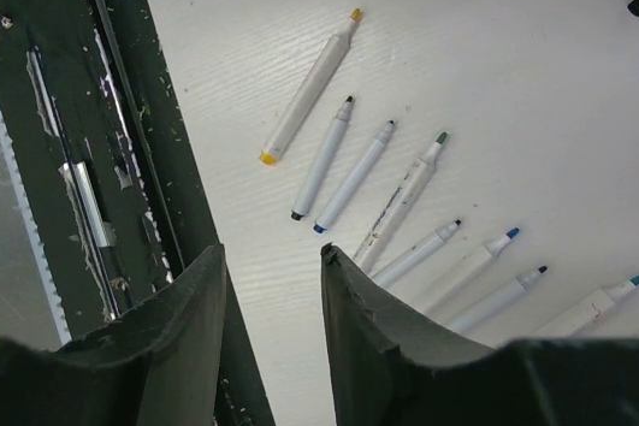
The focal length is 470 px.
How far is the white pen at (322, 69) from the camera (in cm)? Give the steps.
Actual size ≈ 11.1 cm
Opposite edges: (264, 163), (359, 11)
Apparent size = √((359 - 264)² + (163 - 11)²) = 179 px
Distance = focal length · actual size / apparent size = 470 · 11.1 / 179 = 29.1 cm
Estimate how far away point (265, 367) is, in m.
0.337
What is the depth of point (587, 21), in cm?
24.8
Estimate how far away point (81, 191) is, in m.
0.373
